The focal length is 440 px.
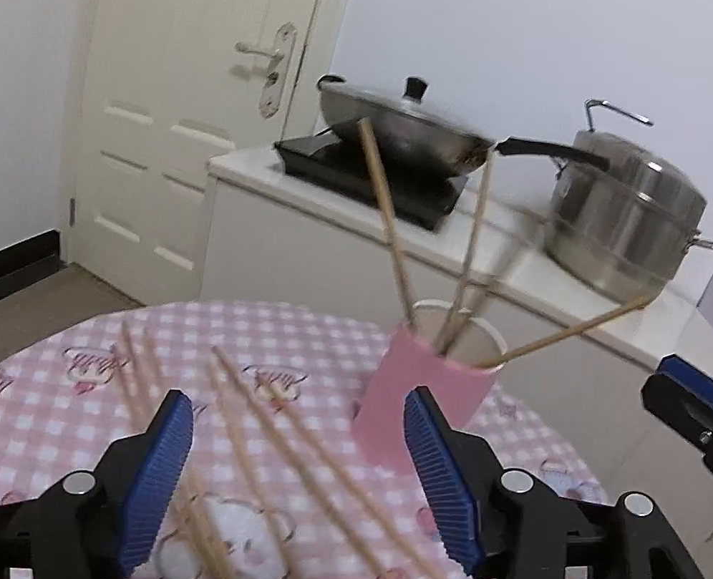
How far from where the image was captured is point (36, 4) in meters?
0.92

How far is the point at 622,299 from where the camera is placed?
0.63m

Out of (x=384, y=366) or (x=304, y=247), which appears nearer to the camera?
(x=384, y=366)

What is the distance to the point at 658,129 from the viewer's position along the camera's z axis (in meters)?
0.78

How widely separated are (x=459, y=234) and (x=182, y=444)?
1.972 ft

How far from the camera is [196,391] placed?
0.32 m

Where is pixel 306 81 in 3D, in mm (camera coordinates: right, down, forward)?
(-110, -507, 991)

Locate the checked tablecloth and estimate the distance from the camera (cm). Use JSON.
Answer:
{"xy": [23, 416], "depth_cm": 23.2}

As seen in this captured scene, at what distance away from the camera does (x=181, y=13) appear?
101.0cm

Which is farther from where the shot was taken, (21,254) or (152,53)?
(21,254)

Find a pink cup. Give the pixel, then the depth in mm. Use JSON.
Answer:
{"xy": [443, 383], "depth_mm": 271}

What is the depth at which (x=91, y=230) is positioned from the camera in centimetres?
142.9

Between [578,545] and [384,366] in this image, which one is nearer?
[578,545]

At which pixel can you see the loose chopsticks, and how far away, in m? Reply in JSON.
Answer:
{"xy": [296, 474], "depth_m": 0.285}

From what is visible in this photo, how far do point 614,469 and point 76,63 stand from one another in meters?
1.82

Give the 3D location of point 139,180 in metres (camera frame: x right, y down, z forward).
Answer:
(-0.691, -0.354, 1.274)

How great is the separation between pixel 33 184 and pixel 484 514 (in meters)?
1.74

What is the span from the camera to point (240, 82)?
104.7cm

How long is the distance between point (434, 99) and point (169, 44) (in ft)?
2.55

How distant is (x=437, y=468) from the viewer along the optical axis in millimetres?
94
